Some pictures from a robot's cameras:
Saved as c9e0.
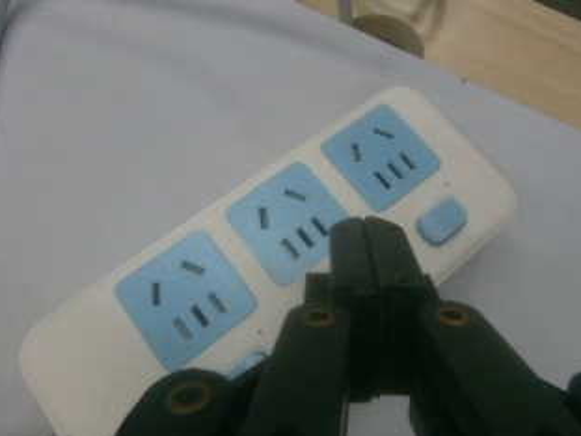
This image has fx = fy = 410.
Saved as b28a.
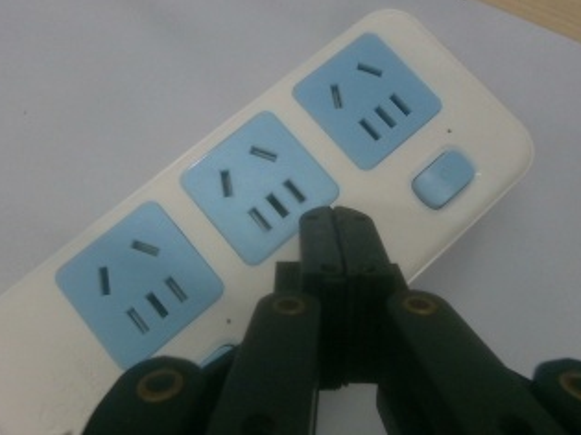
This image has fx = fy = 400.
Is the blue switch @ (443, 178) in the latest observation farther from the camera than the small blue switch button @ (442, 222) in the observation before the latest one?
Nope.
